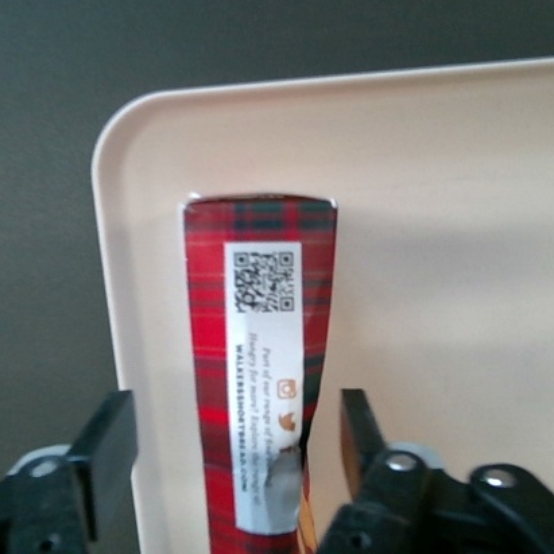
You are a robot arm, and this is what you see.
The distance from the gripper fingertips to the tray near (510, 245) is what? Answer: Approx. 15.2 cm
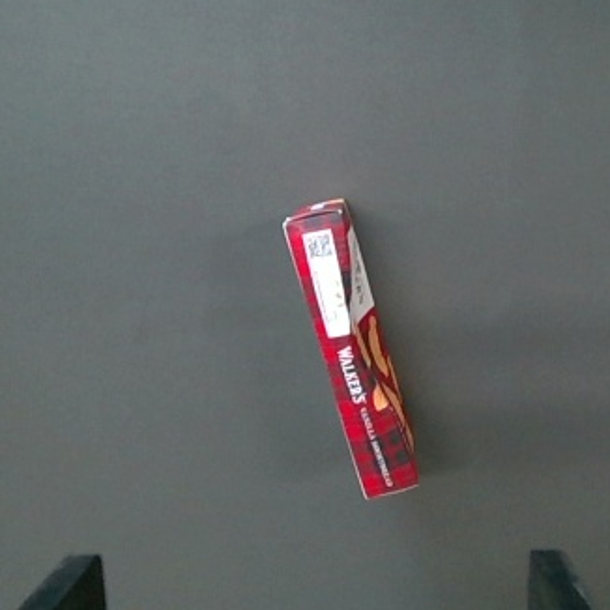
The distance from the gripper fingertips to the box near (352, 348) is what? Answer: Approx. 33.8 cm
